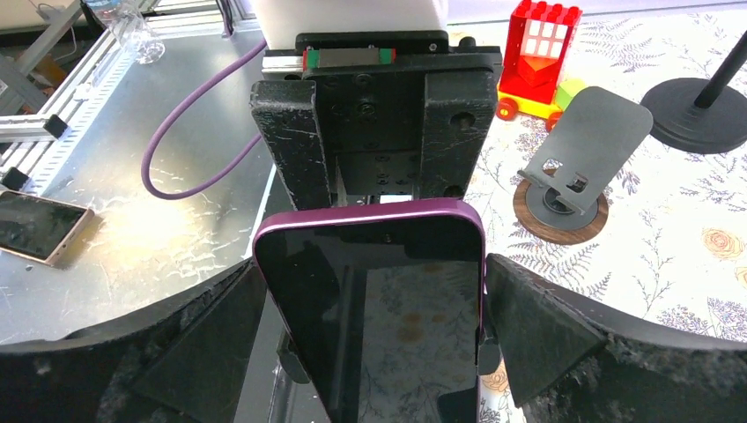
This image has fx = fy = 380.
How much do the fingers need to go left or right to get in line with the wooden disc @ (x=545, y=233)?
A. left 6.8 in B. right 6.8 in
B
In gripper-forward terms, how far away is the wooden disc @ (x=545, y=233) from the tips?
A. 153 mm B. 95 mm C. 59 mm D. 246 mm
A
